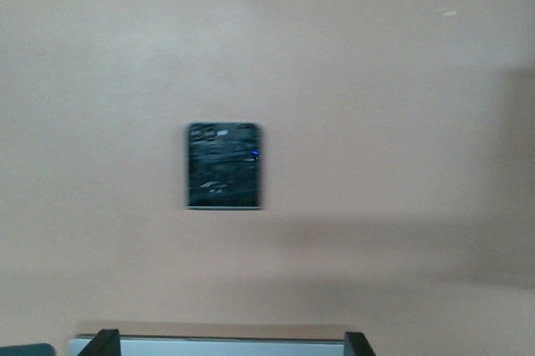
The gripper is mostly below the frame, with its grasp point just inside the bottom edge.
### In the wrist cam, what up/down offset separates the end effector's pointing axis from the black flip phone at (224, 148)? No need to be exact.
up by 89 millimetres

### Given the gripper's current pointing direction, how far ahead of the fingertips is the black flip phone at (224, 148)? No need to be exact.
~220 millimetres

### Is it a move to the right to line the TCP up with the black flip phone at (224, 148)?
no

